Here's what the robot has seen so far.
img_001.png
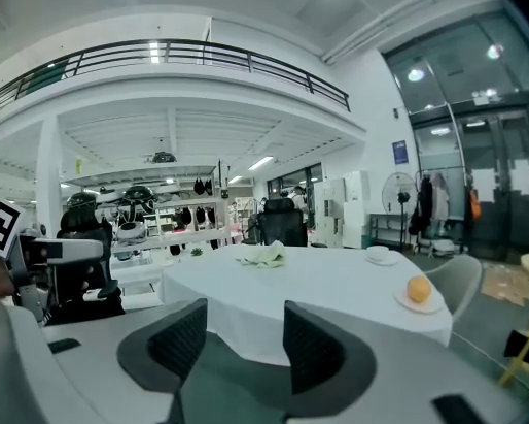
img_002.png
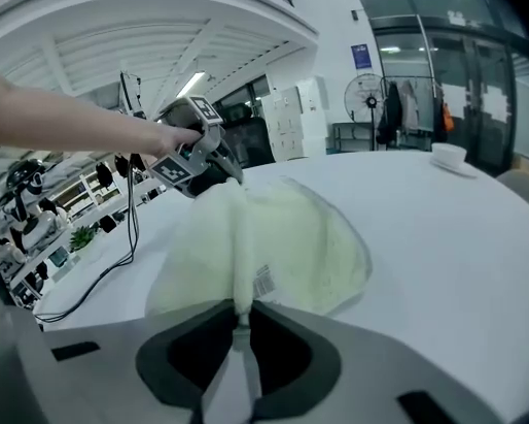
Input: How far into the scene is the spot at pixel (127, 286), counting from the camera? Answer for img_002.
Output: Looking through the camera, the spot at pixel (127, 286) is about 146 mm away.
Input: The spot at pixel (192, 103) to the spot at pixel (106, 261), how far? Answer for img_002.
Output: The segment joining the spot at pixel (192, 103) and the spot at pixel (106, 261) has a length of 339 mm.
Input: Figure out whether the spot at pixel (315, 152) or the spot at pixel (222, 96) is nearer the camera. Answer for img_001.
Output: For the spot at pixel (222, 96) versus the spot at pixel (315, 152), closer to the camera is the spot at pixel (222, 96).
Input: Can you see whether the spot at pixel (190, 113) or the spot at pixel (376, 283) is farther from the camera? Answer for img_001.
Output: Depth comparison of the spot at pixel (190, 113) and the spot at pixel (376, 283): the farther is the spot at pixel (190, 113).
